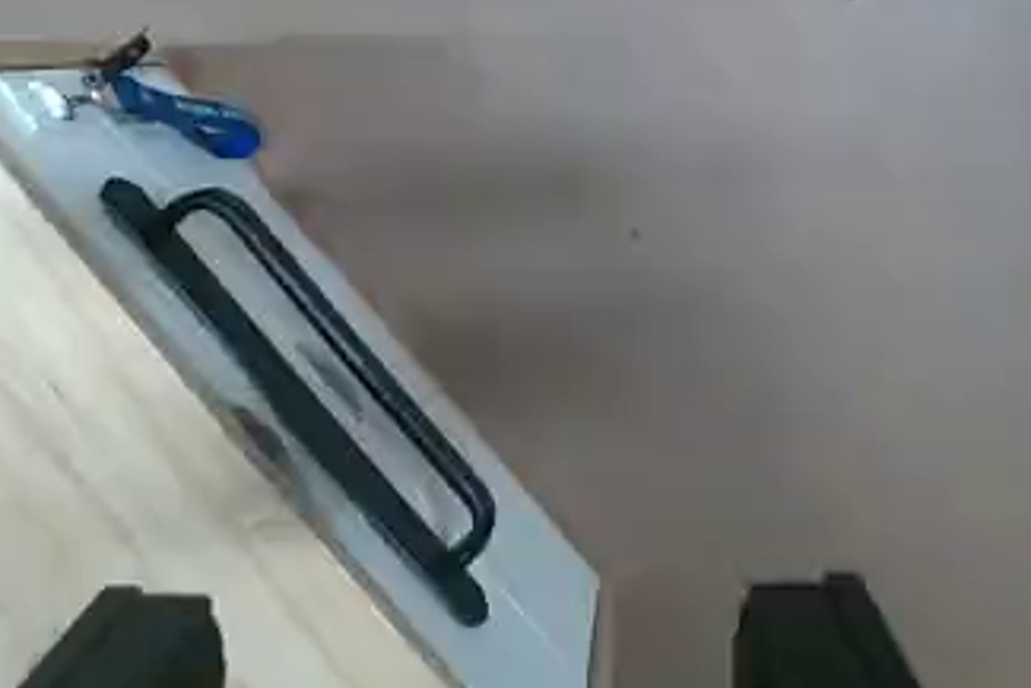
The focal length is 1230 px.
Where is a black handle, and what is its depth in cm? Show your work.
Pixel: (157, 223)
Endpoints: (172, 201), (474, 560)
Span in pixels = √((474 - 172)² + (560 - 201)²) = 469 px
Physical span ≈ 16.6 cm
Distance = focal length × physical span / span in pixels = 1230 × 16.6 / 469 = 43.5 cm
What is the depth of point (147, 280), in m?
0.41
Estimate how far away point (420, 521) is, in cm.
44.8
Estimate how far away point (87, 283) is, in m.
0.38
